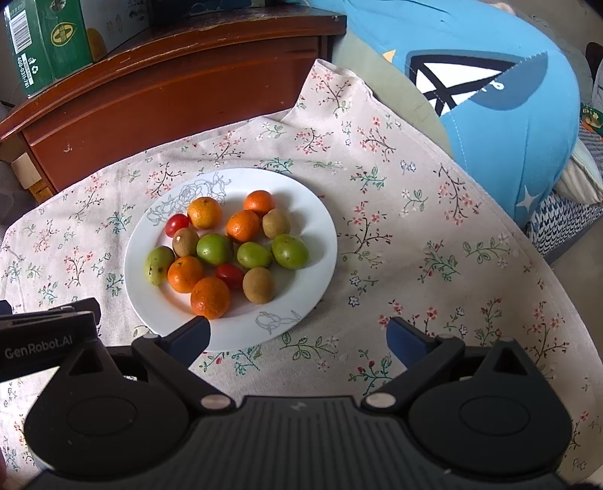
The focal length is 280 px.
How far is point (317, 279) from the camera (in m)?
0.23
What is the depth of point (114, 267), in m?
0.24
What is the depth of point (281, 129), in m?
0.35
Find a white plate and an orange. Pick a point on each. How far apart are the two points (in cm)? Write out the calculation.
White plate: pixel (248, 323), depth ≈ 20.6 cm
Orange: pixel (210, 296), depth ≈ 19.8 cm
Difference across the image ≈ 3.4 cm
Depth difference = 20.6 - 19.8 = 0.8 cm
Straight-line distance = sqrt(difference across the image^2 + depth difference^2) = sqrt(3.4^2 + 0.8^2) = 3.5 cm
